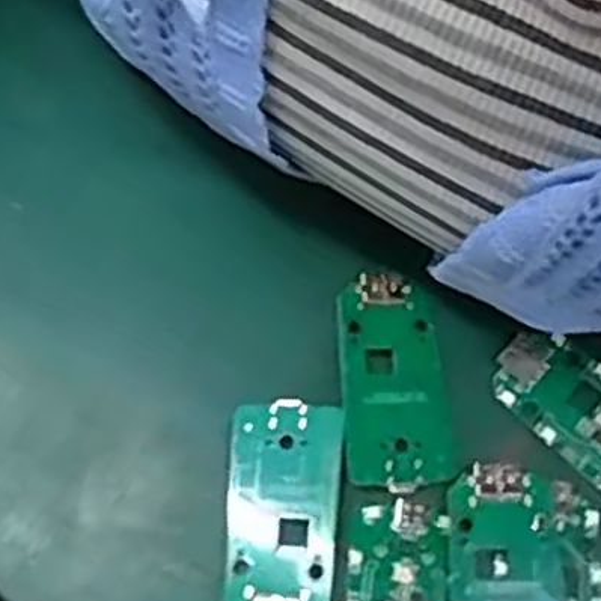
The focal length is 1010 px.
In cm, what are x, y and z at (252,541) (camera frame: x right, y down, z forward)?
(-1.3, 6.7, 28.0)

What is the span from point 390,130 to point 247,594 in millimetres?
130

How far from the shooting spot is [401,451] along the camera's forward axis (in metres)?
0.29

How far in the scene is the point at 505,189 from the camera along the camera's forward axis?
0.24m

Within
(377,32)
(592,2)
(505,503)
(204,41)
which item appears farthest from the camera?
(505,503)

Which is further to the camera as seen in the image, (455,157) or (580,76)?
(455,157)

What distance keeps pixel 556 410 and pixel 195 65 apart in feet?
0.47

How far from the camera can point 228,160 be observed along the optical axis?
0.35 m

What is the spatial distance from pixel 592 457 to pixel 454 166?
0.343ft

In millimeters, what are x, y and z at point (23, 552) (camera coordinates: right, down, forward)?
(-77, 70, 282)

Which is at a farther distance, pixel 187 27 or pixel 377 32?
pixel 187 27

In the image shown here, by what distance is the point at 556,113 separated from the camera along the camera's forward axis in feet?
0.72

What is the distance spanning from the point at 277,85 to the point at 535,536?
142 millimetres

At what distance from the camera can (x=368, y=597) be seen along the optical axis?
0.914 feet

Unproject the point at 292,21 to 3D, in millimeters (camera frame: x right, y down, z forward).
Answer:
(-2, -65, 234)

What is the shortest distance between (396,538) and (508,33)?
142 mm

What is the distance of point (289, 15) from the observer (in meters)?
0.23

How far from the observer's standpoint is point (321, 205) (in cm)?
34.7

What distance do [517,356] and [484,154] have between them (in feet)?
0.29

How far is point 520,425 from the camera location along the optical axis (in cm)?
29.7

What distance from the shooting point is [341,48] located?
0.23 meters

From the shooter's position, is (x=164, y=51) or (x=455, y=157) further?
(x=164, y=51)

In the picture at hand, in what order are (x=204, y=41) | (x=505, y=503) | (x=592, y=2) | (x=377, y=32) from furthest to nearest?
(x=505, y=503), (x=204, y=41), (x=377, y=32), (x=592, y=2)
